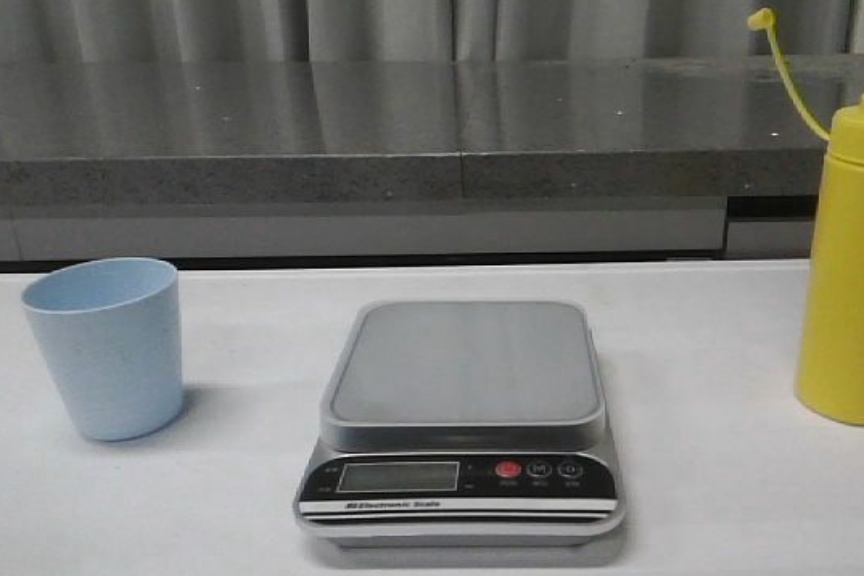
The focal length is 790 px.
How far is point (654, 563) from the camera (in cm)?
33.9
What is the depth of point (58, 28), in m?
1.26
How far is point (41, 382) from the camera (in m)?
0.49
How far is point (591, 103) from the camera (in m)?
1.28
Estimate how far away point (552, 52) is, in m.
1.22
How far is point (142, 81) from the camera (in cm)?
123.9
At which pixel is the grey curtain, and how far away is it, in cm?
(60, 2), 125.7 cm
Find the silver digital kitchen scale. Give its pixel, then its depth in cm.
(465, 435), 38.9 cm
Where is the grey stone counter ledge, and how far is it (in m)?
(596, 127), 1.291 m
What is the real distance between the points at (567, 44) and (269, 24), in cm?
47.0
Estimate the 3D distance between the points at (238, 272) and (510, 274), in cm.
22.3
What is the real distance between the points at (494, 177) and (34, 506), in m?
0.39
